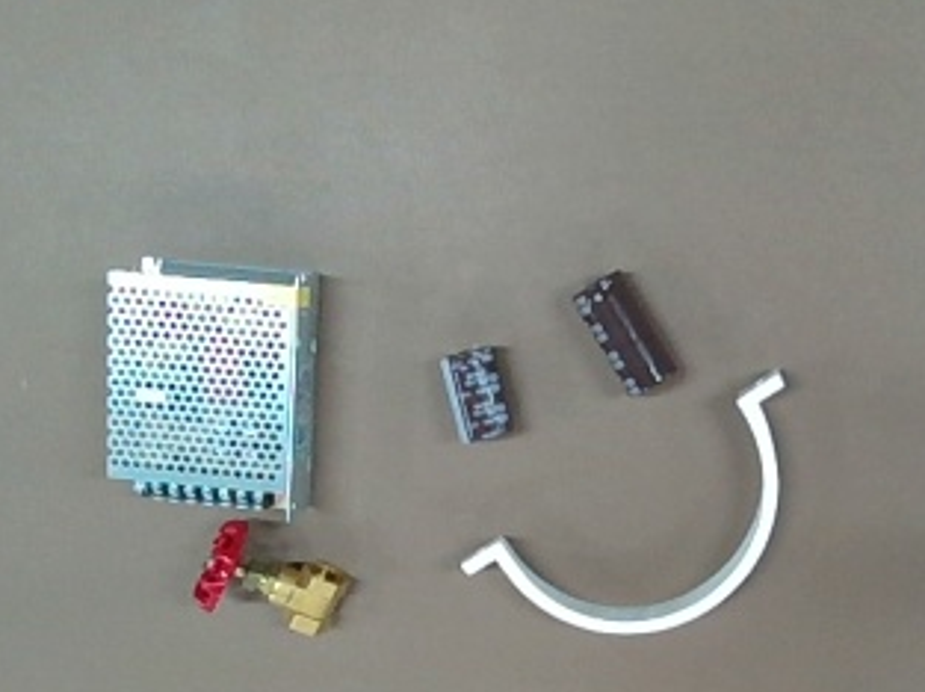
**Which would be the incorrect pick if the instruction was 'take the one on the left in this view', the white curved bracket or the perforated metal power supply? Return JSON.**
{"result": "the white curved bracket"}

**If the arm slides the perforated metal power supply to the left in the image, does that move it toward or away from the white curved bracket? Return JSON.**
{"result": "away from"}

